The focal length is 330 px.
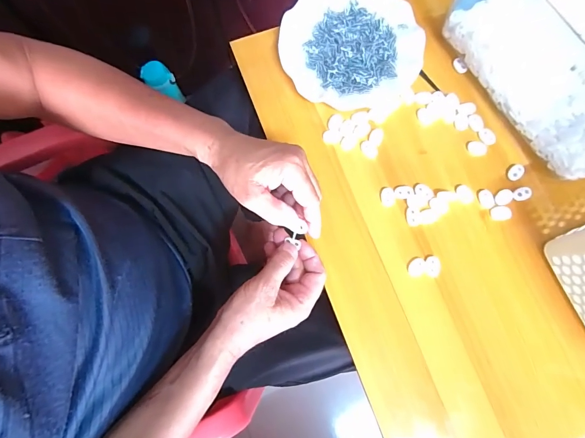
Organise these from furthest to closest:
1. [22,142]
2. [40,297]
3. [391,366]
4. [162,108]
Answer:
1. [22,142]
2. [391,366]
3. [162,108]
4. [40,297]

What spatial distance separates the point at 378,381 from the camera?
37.1 cm

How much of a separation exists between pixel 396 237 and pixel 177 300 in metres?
0.271

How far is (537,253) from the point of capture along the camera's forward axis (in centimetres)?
39.3

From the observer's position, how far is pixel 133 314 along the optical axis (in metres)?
0.316

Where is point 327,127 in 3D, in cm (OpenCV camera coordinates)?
(4.5, -11.8, 42.4)

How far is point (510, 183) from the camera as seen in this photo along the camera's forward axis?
16.10 inches

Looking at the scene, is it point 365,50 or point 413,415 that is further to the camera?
point 365,50

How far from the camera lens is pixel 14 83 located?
1.001ft

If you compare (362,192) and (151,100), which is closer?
(151,100)

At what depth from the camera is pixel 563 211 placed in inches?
15.95

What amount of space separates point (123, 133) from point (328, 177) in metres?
0.242

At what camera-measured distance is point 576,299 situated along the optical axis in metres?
0.362

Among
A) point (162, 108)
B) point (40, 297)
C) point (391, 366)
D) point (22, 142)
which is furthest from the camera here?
point (22, 142)

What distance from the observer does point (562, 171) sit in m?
0.387

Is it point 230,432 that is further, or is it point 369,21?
point 369,21

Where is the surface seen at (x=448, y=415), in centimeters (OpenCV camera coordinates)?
(17.1, 21.4, 35.9)

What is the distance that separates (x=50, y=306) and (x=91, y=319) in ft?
0.172

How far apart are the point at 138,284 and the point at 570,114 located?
1.735 feet

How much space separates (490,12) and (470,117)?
0.419 ft

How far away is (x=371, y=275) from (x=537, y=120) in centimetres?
27.2

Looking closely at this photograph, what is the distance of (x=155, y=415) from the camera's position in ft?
1.011

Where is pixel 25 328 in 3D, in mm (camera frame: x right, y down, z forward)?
(-181, 74, 223)
